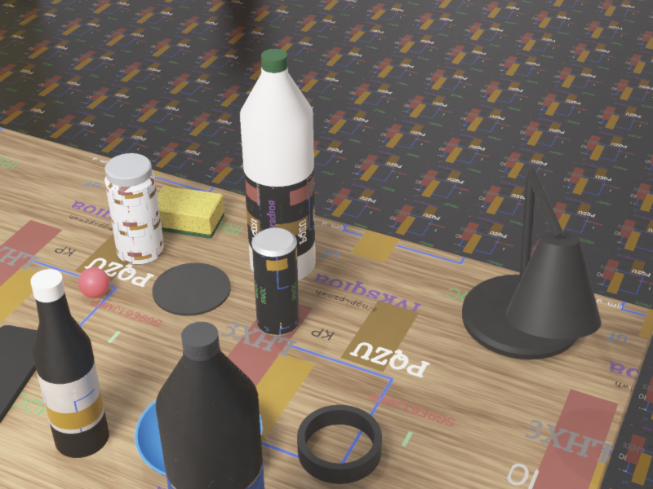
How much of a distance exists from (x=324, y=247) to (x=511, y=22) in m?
2.571

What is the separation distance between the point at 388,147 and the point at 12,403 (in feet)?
6.792

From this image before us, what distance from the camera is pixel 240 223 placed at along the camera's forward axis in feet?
4.875

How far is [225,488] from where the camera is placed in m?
0.911

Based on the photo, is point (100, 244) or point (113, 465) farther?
point (100, 244)

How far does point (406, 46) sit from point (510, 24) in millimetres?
411

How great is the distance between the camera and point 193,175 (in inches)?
119.79

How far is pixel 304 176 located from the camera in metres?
1.297

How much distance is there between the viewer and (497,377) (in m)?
1.246

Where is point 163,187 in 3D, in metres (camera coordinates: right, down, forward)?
(-0.230, -0.081, 1.492)

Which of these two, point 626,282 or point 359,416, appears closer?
point 359,416

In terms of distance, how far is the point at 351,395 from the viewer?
1.224 metres

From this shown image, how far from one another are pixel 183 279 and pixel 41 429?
0.942 feet

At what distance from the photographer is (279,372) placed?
1.255 m

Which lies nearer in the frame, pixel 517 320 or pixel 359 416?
pixel 517 320

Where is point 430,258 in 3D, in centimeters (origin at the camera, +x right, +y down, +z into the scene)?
(14.0, 1.9, 142.1)

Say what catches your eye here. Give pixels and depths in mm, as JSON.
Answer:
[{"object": "can", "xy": [276, 281], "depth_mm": 1245}, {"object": "sponge", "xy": [190, 211], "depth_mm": 1446}]

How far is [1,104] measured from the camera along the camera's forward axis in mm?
3363
